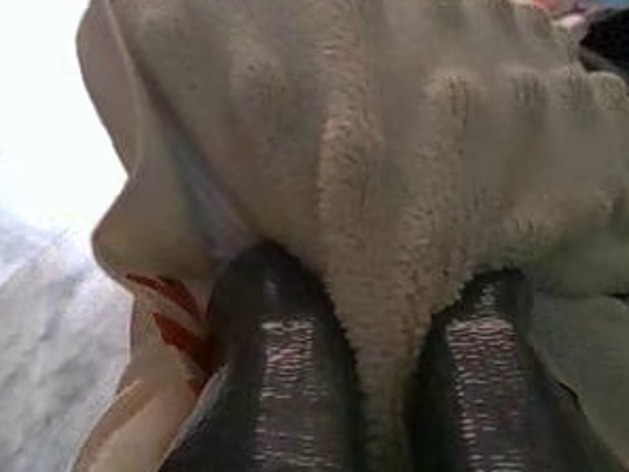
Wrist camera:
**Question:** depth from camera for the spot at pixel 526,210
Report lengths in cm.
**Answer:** 9.5

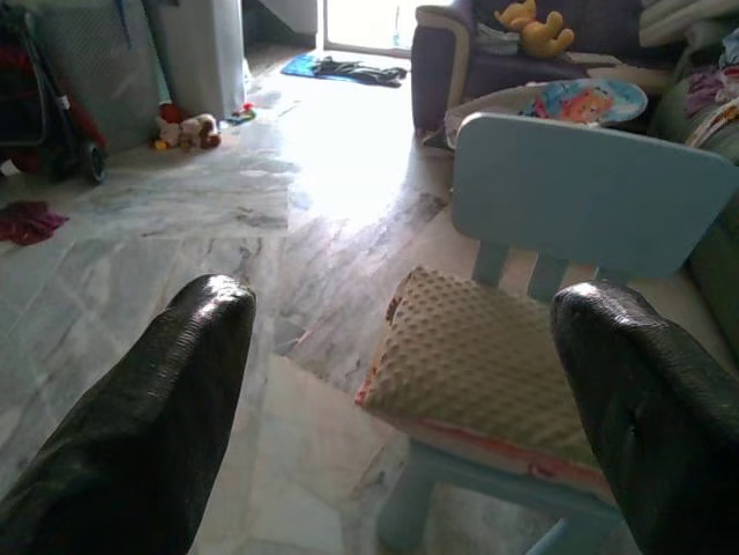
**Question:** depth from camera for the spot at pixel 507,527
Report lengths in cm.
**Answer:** 86.7

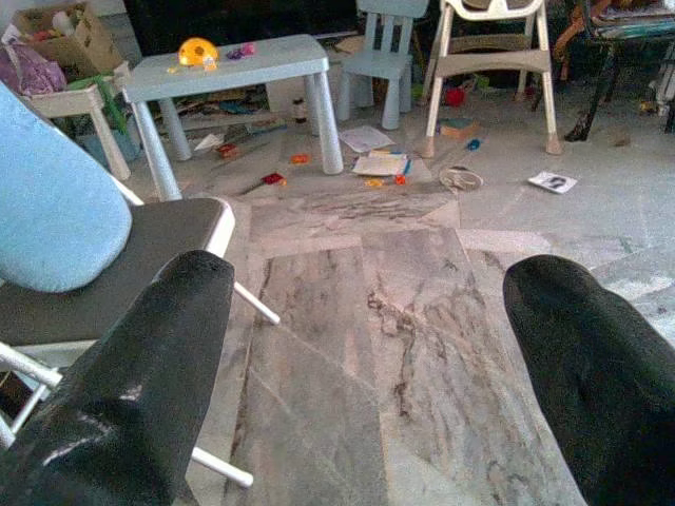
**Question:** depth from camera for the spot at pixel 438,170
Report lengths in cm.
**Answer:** 171.6

